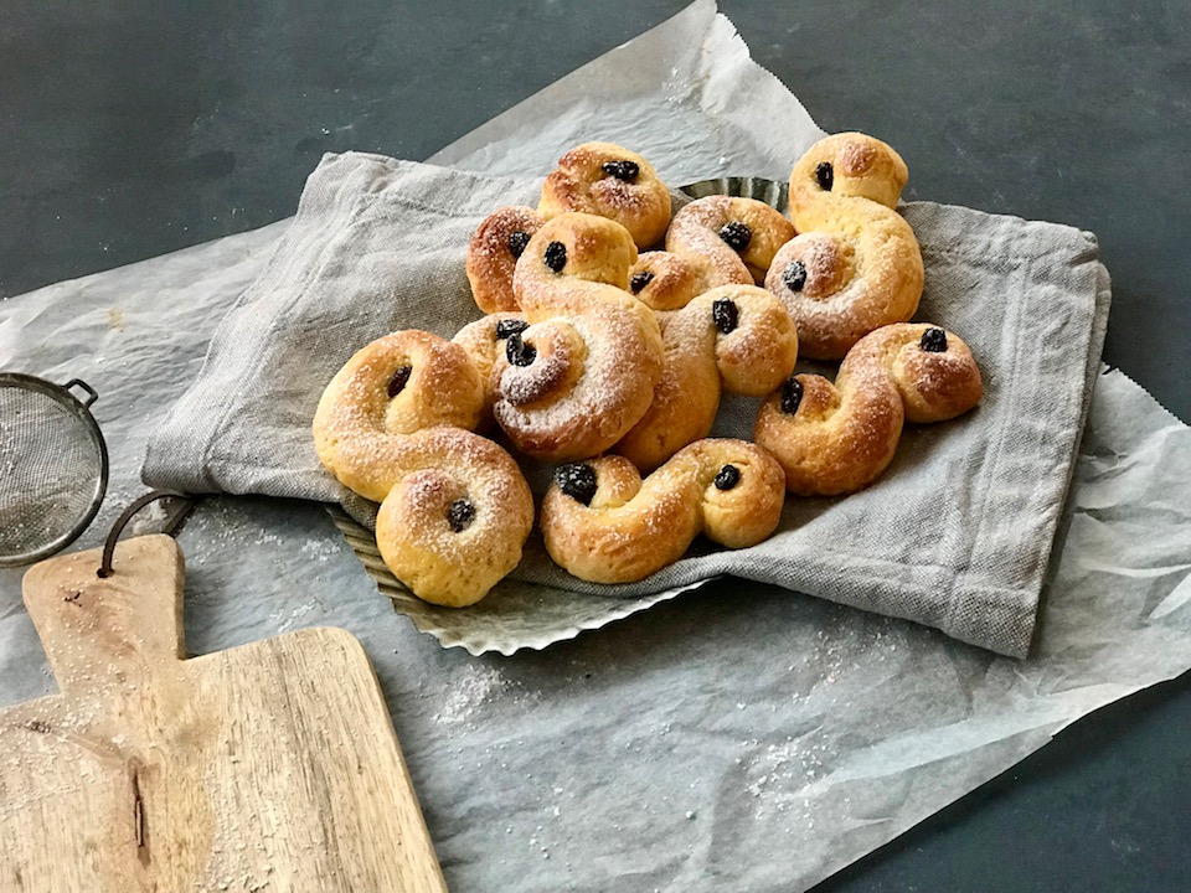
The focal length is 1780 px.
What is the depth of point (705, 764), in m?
0.649
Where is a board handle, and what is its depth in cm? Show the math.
Position in the image: (109, 612)
Opposite edges: (41, 643), (184, 578)
Apparent size = √((184 - 41)² + (643 - 578)²) = 157 px
Physical size ≈ 6.1 cm
Distance from the camera = focal length × physical size / apparent size = 1780 × 6.1 / 157 = 69.2 cm
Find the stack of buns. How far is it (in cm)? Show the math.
Position in the image: (646, 371)
Opposite edges: (344, 480), (919, 272)
Apparent size = √((919 - 344)² + (480 - 272)²) = 611 px
Physical size ≈ 24.7 cm
Distance from the camera = focal length × physical size / apparent size = 1780 × 24.7 / 611 = 72.0 cm
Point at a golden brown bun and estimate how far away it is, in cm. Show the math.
Position in the image: (426, 464)
Opposite edges: (369, 345), (485, 593)
Apparent size = √((485 - 369)² + (593 - 345)²) = 274 px
Physical size ≈ 10.8 cm
Distance from the camera = focal length × physical size / apparent size = 1780 × 10.8 / 274 = 70.2 cm
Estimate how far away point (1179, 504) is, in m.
0.701
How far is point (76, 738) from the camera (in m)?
0.657
